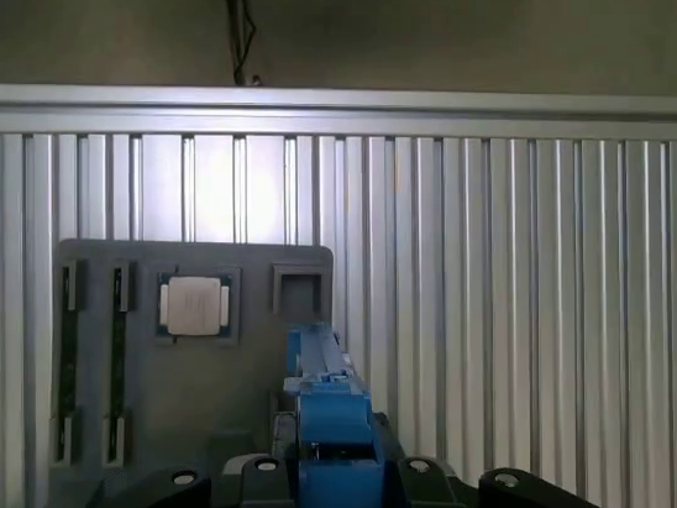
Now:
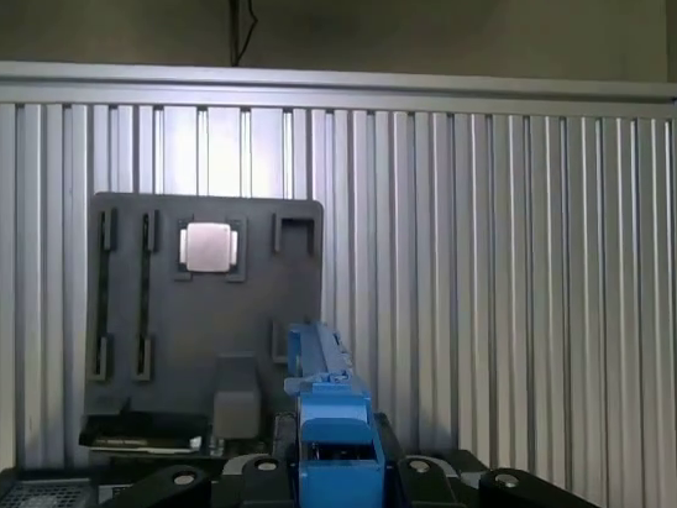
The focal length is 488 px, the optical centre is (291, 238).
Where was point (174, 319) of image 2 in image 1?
[154, 391]
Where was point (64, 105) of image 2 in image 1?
[25, 135]
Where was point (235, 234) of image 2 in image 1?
[226, 289]
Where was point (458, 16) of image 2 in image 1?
[481, 13]
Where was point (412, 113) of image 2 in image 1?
[439, 138]
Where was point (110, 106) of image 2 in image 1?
[79, 136]
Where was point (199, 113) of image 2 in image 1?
[185, 141]
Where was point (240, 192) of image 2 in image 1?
[233, 234]
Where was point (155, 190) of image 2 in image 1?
[132, 234]
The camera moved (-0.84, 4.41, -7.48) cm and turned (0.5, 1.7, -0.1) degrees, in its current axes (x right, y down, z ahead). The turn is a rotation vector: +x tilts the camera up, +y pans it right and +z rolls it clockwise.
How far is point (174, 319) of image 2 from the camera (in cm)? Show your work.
In image 1: (154, 391)
Lens distortion: small
Without the rotation = (154, 391) rotated by (-0.5, -1.7, 0.1) degrees = (138, 397)
Parallax in y = 397 - 319 = 78 px
Pixels from centre = 397 - 238 = 159 px
Depth = (focal length * move down - pixels from centre * move ahead) / parallax = (488 * 4.41 - 159 * (-7.48)) / 78 = (2152.08 - (-1189.32)) / 78 = 3341.4 / 78 = 42.8 cm
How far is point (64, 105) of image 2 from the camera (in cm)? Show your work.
In image 1: (25, 135)
Lens distortion: small
Without the rotation = (25, 135) rotated by (-0.5, -1.7, 0.1) degrees = (7, 137)
Parallax in x = 7 - 64 = -57 px
Pixels from centre = 7 - 291 = -284 px
Depth = (focal length * move right - pixels from centre * move ahead) / parallax = (488 * (-0.84) - (-284) * (-7.48)) / (-57) = (-409.92 - 2124.32) / (-57) = -2534.24 / (-57) = 44.5 cm
